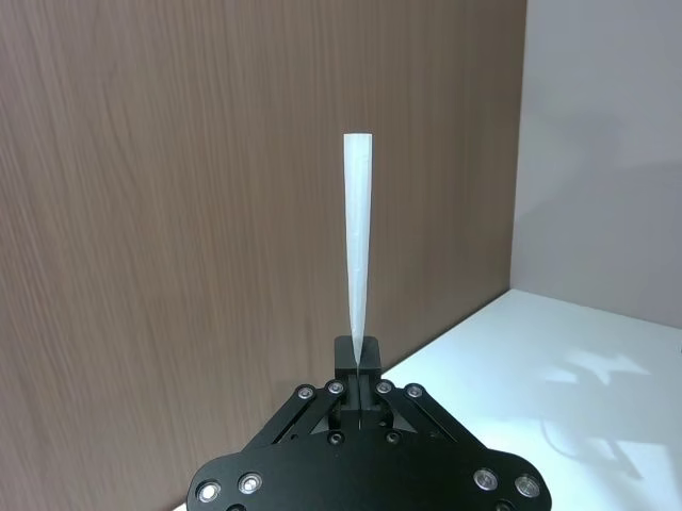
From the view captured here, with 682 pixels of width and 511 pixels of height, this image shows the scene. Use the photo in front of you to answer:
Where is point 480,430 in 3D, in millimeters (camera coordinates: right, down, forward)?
(159, 196, 473)

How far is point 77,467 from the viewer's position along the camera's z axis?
328mm

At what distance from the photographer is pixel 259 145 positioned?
0.386 m

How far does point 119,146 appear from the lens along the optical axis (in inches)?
12.01

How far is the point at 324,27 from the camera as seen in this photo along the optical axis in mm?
412

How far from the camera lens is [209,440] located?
41.1 centimetres

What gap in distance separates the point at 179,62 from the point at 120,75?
4.6 cm

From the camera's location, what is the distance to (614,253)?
695mm

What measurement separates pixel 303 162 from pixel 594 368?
19.17 inches

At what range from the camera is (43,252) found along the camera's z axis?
285 mm

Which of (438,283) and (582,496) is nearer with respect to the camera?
(582,496)

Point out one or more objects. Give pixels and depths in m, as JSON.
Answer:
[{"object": "straw", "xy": [358, 256], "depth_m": 0.154}]

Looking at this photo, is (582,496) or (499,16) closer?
(582,496)

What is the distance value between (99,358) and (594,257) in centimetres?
74.5

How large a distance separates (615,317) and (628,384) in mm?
208

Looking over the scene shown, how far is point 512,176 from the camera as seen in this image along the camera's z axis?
762 mm

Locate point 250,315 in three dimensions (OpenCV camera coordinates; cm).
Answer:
(-8.9, 5.8, 41.7)

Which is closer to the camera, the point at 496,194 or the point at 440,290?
the point at 440,290
